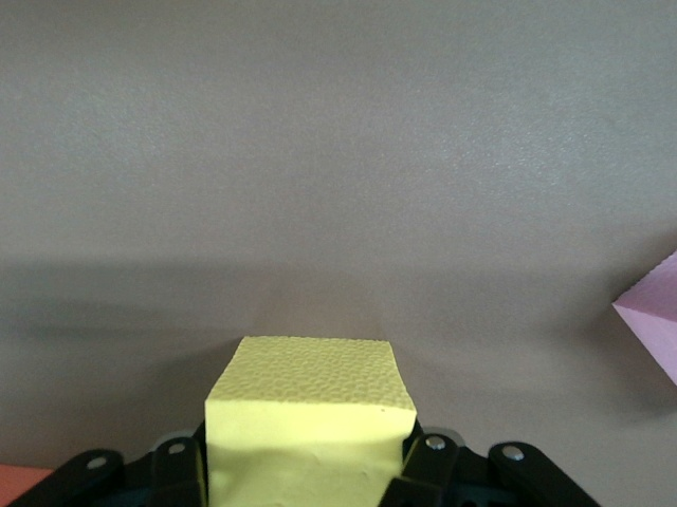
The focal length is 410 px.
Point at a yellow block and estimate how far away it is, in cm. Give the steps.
Position in the image: (311, 416)
Endpoints: (206, 421), (414, 421)
Span in the image = 414 - 206 = 208 px
Physical span: about 5.6 cm
Distance = focal length * physical span / span in the image = 410 * 5.6 / 208 = 11.0 cm
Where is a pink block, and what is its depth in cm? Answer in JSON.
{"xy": [647, 306], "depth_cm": 15.8}
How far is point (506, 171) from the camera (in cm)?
16.7
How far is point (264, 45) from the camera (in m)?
0.158
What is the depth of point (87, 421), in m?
0.170
